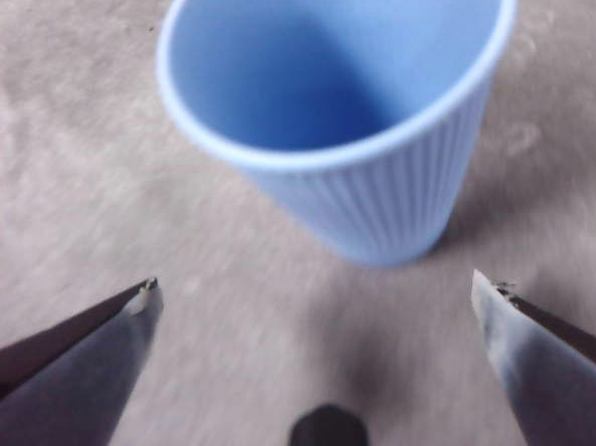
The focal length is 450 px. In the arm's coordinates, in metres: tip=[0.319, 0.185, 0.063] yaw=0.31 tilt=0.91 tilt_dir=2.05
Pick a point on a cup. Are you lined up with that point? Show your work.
Cup: at (335, 79)
Spot straight below the gripper: (345, 332)
Error right in the image ≈ 0.005 m (measured in the arm's xy plane; from this camera angle, the point appears left of the landing spot)
Error up in the image ≈ 0.078 m
Image right, in the arm's axes = (cos(yaw), sin(yaw)) = (cos(0.31), sin(0.31)) = (0.952, 0.305)
Image up, in the arm's axes = (-sin(yaw), cos(yaw)) = (-0.305, 0.952)
Move = error right * image right + error up * image up = 0.005 * (0.952, 0.305) + 0.078 * (-0.305, 0.952) = (-0.019, 0.076) m
New position = tip + move = (0.319, 0.185) + (-0.019, 0.076) = (0.300, 0.261) m
Distance to move = sqrt((-0.019)^2 + 0.076^2) = 0.078 m
Lined up (within 0.02 m)? 0.078 >= 0.02, so no
